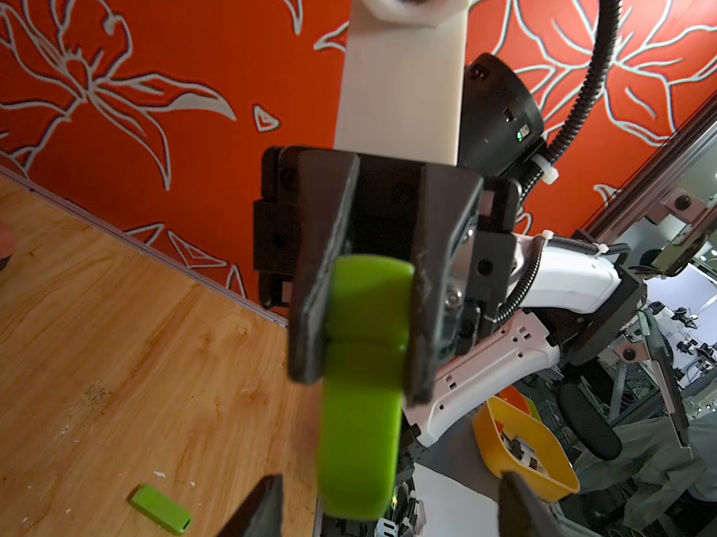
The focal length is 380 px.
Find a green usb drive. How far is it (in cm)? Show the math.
Pixel: (150, 501)
Edges: (135, 492), (187, 527)
Span in the image = √((187 - 135)² + (527 - 492)²) = 63 px
True span ≈ 5.8 cm
Depth = focal length · true span / span in the image = 380 · 5.8 / 63 = 35.0 cm
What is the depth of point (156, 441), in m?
0.406
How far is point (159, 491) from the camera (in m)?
0.370
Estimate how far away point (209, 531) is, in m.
0.379
